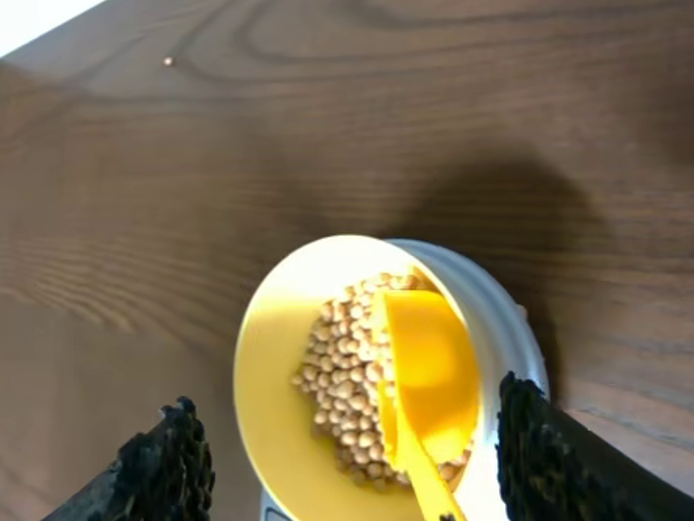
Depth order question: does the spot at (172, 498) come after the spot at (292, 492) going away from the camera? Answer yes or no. no
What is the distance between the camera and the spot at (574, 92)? 23.8 centimeters
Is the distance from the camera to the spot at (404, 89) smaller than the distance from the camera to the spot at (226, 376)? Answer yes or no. yes
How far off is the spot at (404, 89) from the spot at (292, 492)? 22.1 centimeters
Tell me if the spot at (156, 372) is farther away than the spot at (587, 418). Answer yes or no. yes
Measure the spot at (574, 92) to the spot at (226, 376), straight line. 27.9 centimeters
